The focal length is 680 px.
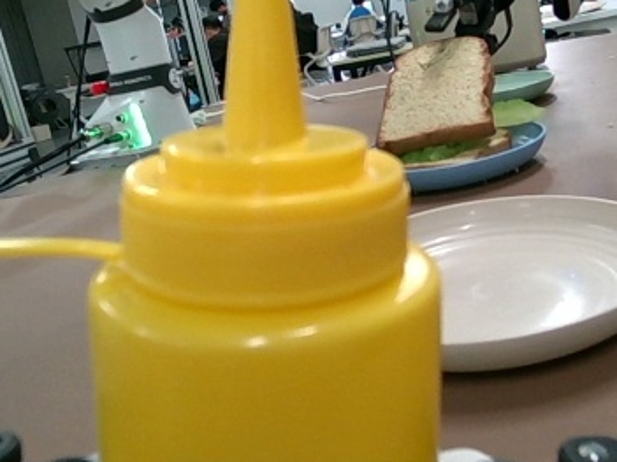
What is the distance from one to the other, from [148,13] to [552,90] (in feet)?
2.232

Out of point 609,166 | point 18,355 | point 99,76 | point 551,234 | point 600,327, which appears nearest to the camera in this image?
point 600,327

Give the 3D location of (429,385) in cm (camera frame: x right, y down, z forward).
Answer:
(1.6, 2.0, 9.1)

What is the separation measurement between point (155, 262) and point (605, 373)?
25.5cm

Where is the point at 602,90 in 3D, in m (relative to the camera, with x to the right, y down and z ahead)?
(0.408, -0.195, 0.905)

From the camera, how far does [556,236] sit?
0.412 metres

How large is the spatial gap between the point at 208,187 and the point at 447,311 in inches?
11.75

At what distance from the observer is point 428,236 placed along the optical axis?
0.454m

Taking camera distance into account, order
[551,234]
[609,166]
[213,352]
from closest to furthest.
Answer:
1. [213,352]
2. [551,234]
3. [609,166]

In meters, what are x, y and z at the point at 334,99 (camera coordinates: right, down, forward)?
(0.055, -0.272, 1.385)

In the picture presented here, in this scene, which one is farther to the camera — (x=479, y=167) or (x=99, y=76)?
(x=99, y=76)

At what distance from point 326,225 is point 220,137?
2.2 cm

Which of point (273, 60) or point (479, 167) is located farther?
point (479, 167)

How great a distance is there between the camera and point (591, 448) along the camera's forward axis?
4.07 inches

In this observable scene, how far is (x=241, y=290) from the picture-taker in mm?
80

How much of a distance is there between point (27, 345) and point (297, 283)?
16.84 inches

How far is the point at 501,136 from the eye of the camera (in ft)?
2.163

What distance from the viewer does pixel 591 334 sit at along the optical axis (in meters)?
0.281

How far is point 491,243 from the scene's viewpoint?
43.3cm

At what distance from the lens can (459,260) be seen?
0.422 meters

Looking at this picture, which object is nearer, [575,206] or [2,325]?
[575,206]

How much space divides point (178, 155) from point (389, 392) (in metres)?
0.039

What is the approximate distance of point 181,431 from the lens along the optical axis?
0.266 ft
